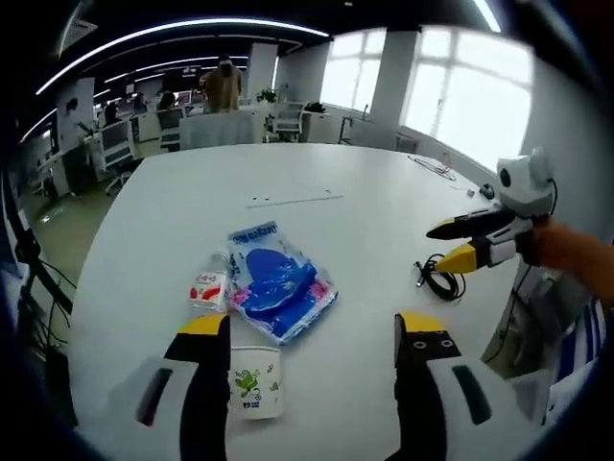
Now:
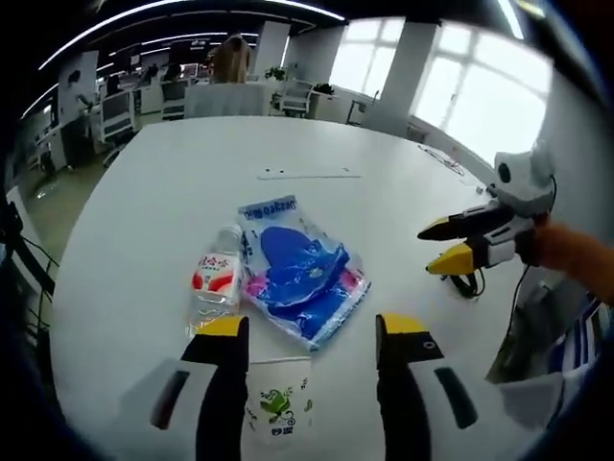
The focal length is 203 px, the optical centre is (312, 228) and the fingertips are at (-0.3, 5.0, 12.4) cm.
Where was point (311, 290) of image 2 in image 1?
[282, 298]
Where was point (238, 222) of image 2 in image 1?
[227, 246]
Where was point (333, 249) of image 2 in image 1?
[302, 265]
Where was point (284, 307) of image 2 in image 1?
[258, 311]
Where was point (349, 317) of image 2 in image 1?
[316, 320]
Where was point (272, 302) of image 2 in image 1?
[249, 307]
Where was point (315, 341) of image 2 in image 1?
[284, 338]
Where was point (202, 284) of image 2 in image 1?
[197, 295]
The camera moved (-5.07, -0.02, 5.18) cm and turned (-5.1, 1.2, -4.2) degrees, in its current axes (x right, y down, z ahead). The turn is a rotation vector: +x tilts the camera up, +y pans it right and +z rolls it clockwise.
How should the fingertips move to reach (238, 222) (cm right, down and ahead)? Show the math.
Match in image 1: (227, 246)
Lens distortion: too large to triangulate
Depth by eye ≈ 30.4 cm
Right of the camera ≈ -11.7 cm
Down from the camera ≈ -1.0 cm
From the fingertips = (right, down, depth) - fingertips = (-11.7, -1.0, 30.4) - (-0.3, 5.0, 12.4) = (-11.4, -6.0, 18.0) cm
Between the fingers? no
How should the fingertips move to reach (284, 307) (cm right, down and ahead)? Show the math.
Match in image 1: (258, 311)
Lens distortion: too large to triangulate
Depth by eye ≈ 18.7 cm
Right of the camera ≈ -2.8 cm
Down from the camera ≈ 7.7 cm
From the fingertips = (right, down, depth) - fingertips = (-2.8, 7.7, 18.7) - (-0.3, 5.0, 12.4) = (-2.5, 2.7, 6.3) cm
Between the fingers? no
